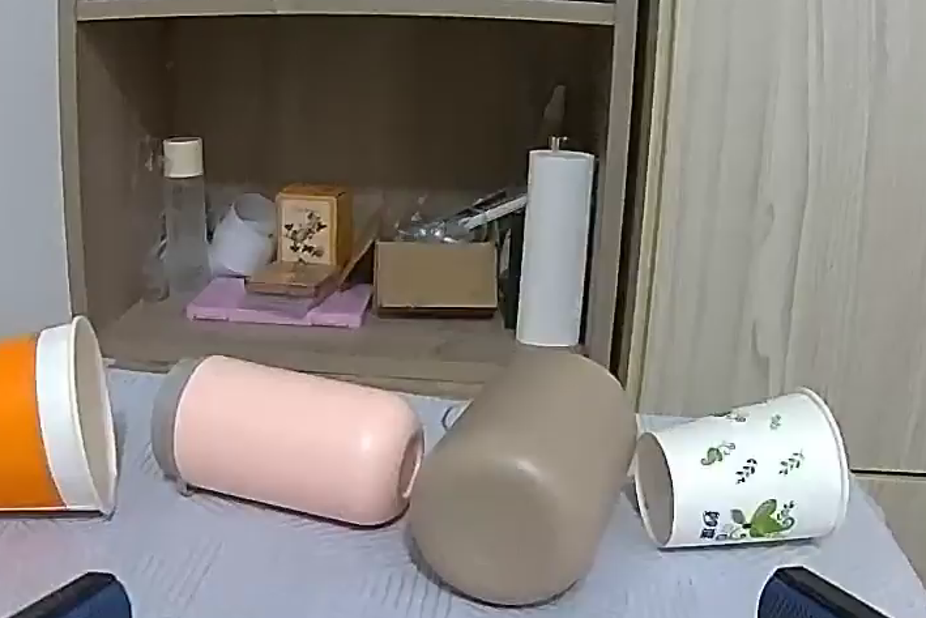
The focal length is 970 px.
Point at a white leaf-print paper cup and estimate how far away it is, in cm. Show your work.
Position in the image: (762, 472)
Opposite edges: (723, 414), (758, 541)
Size in the image = sqrt((758 - 723)**2 + (541 - 414)**2) = 132 px
Actual size ~ 5.9 cm
Distance = focal length * actual size / size in the image = 970 * 5.9 / 132 = 43.4 cm
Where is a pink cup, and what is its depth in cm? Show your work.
Position in the image: (274, 437)
Opposite edges: (272, 505), (301, 372)
Size in the image = sqrt((301 - 272)**2 + (505 - 372)**2) = 136 px
Actual size ~ 6.1 cm
Distance = focal length * actual size / size in the image = 970 * 6.1 / 136 = 43.5 cm
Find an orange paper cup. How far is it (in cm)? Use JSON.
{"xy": [7, 425], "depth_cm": 38.0}
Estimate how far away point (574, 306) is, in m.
0.895
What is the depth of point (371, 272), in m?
1.026
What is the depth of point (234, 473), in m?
0.426
